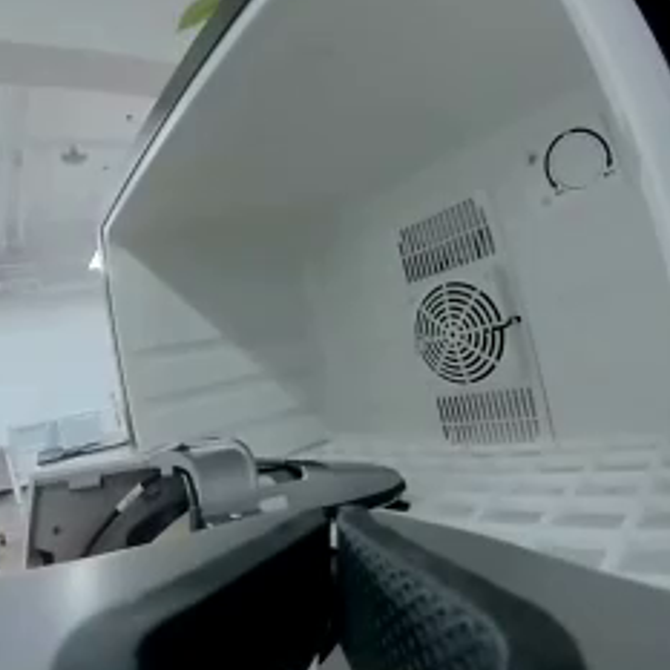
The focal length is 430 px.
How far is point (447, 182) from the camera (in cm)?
32.6
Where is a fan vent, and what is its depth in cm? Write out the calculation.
Location: (464, 326)
Edge pixels: (420, 306), (499, 359)
Span in pixels = sqrt((499 - 420)**2 + (359 - 306)**2) = 95 px
Real span ~ 7.4 cm
Distance = focal length * real span / span in pixels = 430 * 7.4 / 95 = 33.5 cm
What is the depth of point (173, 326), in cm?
36.0
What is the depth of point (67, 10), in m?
1.125
